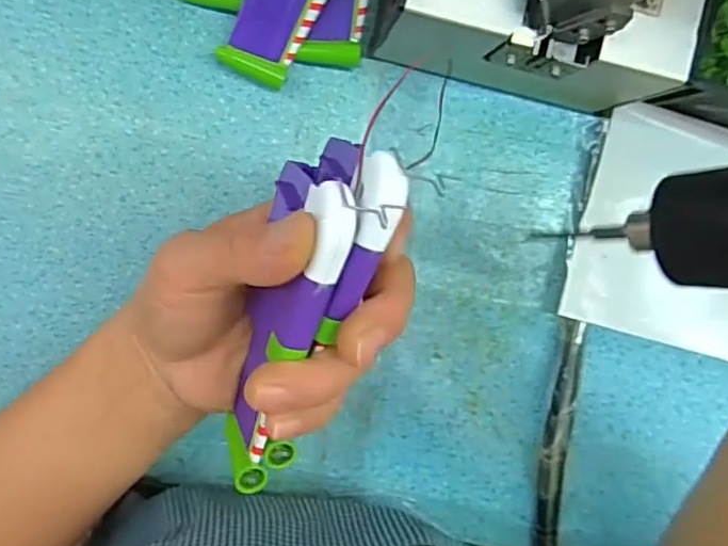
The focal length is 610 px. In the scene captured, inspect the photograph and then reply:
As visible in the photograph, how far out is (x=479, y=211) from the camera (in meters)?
0.339

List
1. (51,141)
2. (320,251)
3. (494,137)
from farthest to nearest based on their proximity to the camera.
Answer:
(494,137) → (51,141) → (320,251)

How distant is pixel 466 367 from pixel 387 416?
1.97 inches

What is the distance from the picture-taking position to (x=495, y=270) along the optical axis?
0.343 m

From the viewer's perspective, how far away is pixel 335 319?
201mm

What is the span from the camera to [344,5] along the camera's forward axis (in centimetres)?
30.2

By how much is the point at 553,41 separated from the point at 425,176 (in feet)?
0.317

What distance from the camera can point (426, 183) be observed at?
33.5 cm

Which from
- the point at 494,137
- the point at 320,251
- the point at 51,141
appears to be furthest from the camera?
the point at 494,137

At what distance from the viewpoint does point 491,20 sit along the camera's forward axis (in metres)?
0.251

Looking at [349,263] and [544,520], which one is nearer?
[349,263]

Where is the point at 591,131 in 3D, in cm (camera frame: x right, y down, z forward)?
(12.0, -7.7, 34.1)

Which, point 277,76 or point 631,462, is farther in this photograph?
point 631,462

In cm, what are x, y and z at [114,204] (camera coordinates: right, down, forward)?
(-13.2, -3.7, 30.9)

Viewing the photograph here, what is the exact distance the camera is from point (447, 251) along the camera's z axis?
1.110ft

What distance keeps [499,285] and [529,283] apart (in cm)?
1.6

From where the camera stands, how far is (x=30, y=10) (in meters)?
0.294

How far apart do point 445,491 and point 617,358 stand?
0.389 ft

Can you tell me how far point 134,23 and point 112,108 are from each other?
4.7 centimetres

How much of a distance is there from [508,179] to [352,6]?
0.124 meters

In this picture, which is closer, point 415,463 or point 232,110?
point 232,110

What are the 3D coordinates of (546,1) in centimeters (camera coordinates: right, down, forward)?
(7.1, -10.7, 24.1)

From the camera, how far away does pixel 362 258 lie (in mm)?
192
